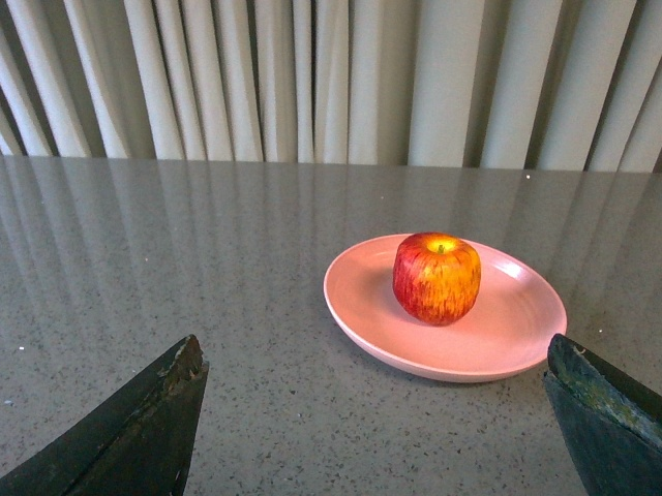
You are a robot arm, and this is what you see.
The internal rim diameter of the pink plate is 19 centimeters.
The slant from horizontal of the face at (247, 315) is 0°.
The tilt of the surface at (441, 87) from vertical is 5°.
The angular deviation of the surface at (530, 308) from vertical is 56°.
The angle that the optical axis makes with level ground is 28°.
